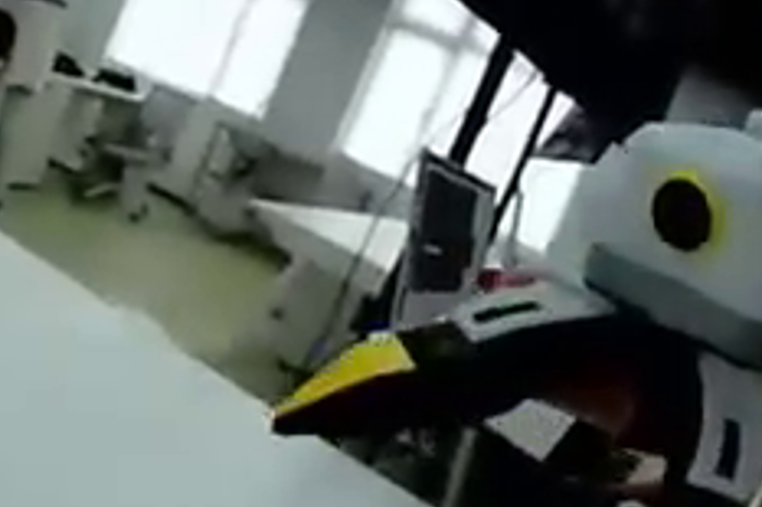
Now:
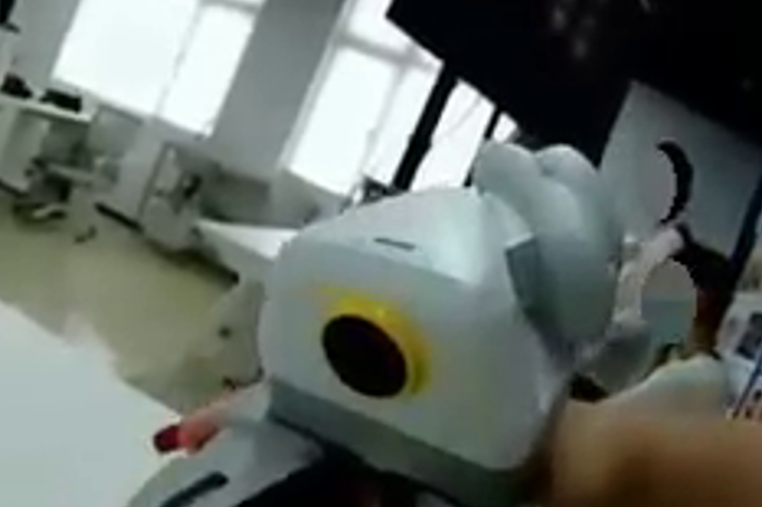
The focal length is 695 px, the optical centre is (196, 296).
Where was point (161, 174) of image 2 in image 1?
[215, 155]
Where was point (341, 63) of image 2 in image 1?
[395, 46]
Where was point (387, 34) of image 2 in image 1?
[442, 16]
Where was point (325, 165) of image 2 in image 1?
[378, 147]
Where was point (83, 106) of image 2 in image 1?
[136, 86]
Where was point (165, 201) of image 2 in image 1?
[217, 182]
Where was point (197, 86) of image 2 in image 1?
[250, 68]
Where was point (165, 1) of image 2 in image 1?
out of view
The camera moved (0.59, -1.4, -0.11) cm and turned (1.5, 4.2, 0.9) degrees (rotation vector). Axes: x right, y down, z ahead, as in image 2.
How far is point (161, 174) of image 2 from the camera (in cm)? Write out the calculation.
In image 1: (215, 155)
Lens distortion: small
Corrected for the turn = (215, 155) rotated by (-1.5, -4.2, -0.9) degrees = (162, 174)
Shift in x = 162 − 161 = 1 px, too small to triangulate
Estimated depth ≈ 504.6 cm
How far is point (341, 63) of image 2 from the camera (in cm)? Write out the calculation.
In image 1: (395, 46)
Lens distortion: too large to triangulate
Estimated depth ≈ 478.5 cm
